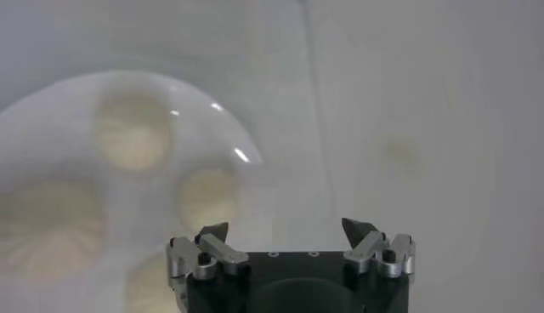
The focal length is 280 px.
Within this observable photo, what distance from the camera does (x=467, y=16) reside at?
0.360 metres

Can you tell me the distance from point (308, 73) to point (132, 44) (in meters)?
0.298

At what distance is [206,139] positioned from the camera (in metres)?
0.364

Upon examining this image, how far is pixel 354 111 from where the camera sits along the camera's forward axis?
0.489 m

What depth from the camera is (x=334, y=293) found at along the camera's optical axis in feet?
0.425

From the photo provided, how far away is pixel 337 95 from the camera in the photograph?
1.697 feet

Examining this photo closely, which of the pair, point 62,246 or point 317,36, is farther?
point 317,36

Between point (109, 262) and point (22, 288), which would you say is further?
point (109, 262)

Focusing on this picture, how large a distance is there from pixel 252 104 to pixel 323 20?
25.2 cm

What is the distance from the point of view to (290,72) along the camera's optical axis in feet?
1.599

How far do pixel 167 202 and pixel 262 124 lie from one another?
7.21 inches

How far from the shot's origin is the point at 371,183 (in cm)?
46.5

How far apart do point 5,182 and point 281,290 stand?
0.261 m

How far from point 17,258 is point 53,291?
4.2 cm

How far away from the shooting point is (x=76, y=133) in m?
0.278

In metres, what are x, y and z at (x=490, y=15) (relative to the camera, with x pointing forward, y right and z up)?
(0.342, 0.266, 0.180)

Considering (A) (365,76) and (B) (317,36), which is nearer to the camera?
(A) (365,76)

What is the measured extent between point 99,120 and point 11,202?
0.104 m

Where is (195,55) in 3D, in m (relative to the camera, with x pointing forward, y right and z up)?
(0.380, -0.107, 0.144)

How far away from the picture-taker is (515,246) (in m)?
0.322

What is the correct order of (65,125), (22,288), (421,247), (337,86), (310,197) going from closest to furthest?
1. (22,288)
2. (65,125)
3. (421,247)
4. (310,197)
5. (337,86)

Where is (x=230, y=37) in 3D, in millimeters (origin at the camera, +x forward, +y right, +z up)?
(420, -66, 186)

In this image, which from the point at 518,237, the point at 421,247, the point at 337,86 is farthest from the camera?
the point at 337,86
